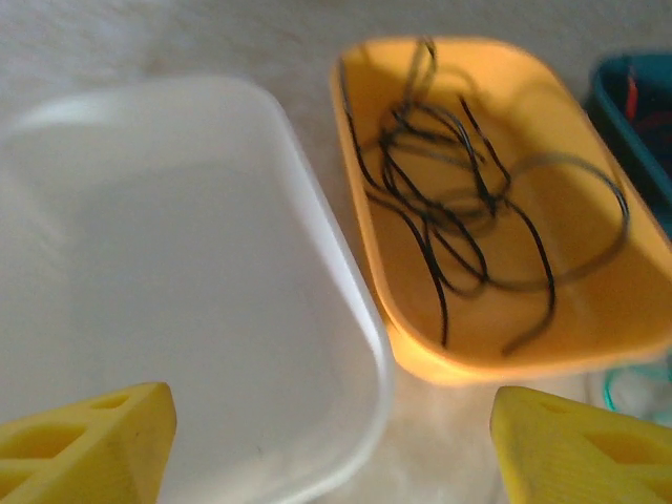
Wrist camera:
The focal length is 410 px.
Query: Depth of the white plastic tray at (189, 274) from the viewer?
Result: It's about 25.6 cm away.
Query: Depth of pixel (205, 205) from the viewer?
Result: It's about 28.4 cm away.
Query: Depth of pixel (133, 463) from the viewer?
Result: It's about 7.8 cm away.
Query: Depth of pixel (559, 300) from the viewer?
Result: It's about 26.5 cm away.
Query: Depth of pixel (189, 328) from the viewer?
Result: It's about 23.9 cm away.
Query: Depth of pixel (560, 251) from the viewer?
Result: It's about 28.1 cm away.
